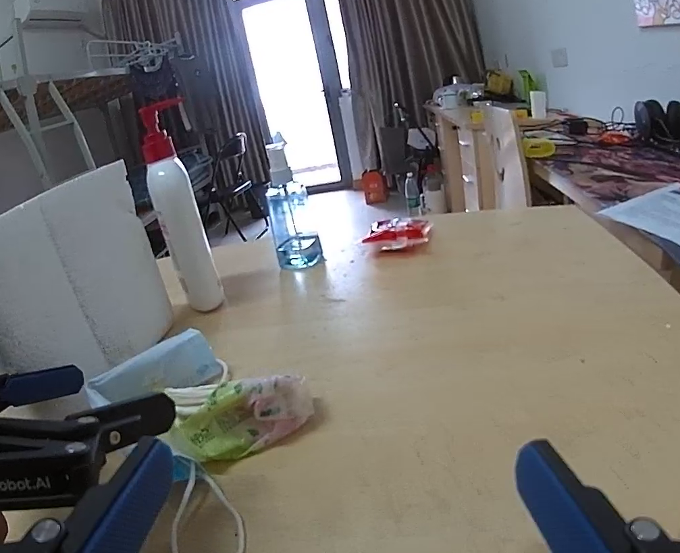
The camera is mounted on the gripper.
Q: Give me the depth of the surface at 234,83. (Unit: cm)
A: 340.5
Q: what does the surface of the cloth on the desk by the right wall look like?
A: dark, with a mottled reddish pattern
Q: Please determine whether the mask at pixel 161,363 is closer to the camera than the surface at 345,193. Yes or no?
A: Yes
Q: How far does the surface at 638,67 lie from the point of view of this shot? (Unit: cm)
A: 96.6
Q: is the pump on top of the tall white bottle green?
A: no, the pump on the white bottle is red.
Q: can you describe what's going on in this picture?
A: it's a lived-in room seen from over a light wooden table, with dark and blue gripper parts poking in at the bottom. the table has a couple of pump bottles, a white roll, some face mask material and crumpled wrappers on it. behind it there's a bunk bed on the left, a bright glass door with curtains, and a cluttered desk on the right.
